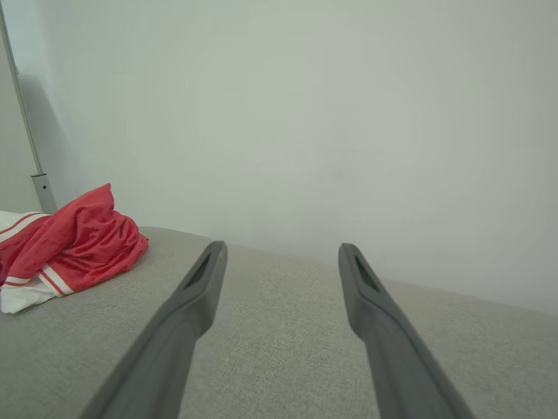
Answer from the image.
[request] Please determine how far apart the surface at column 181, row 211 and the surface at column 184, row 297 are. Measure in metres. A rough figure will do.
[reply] 0.84
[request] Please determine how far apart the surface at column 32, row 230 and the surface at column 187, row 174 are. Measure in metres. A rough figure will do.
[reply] 0.47
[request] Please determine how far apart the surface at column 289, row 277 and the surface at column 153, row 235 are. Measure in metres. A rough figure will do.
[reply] 0.28
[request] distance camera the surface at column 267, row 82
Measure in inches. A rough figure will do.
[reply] 25
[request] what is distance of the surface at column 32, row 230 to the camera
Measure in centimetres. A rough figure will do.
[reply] 36
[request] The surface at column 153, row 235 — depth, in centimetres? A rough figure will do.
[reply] 51
